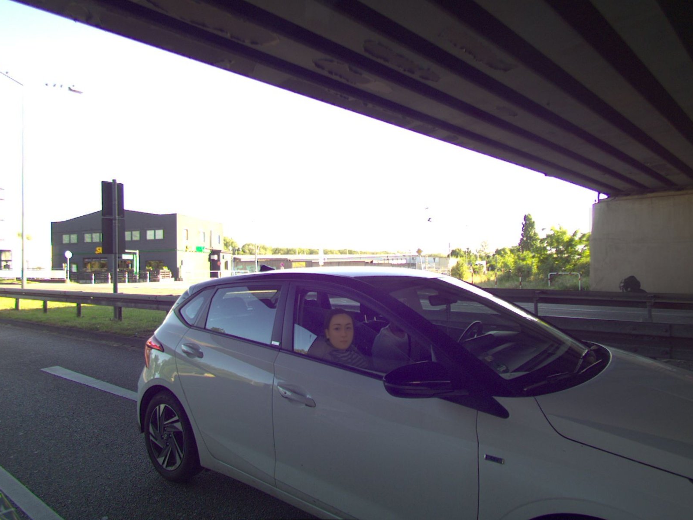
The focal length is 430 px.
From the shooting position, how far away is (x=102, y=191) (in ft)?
34.5

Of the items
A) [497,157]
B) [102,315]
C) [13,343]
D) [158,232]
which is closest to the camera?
[13,343]

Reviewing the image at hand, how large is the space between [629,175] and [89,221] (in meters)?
52.2

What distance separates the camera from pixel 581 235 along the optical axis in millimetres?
50981

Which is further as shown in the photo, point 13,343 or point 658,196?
point 658,196

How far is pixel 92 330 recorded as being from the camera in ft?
29.3

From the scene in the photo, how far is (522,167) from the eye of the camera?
636 inches

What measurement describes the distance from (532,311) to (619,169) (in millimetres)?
17389

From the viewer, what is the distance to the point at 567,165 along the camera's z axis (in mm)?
16279

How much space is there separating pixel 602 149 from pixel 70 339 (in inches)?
624

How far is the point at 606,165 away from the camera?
53.9 feet

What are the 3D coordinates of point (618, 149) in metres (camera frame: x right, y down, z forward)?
(9.91, -3.95, 16.67)

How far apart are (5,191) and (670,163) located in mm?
29029

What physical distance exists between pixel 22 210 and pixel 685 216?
1161 inches

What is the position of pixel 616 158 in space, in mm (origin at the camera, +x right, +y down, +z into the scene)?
(9262, -3399, 15684)

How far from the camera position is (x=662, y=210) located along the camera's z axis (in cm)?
2098

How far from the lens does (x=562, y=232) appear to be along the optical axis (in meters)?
50.6

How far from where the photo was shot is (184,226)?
4789cm

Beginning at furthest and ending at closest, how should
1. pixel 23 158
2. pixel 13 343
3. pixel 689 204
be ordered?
pixel 689 204 → pixel 23 158 → pixel 13 343

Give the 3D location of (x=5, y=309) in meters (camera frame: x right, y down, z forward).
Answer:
(-11.53, 1.63, 13.78)

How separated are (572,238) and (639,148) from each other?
39089 millimetres

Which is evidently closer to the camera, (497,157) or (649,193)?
(497,157)

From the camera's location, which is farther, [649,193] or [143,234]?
[143,234]
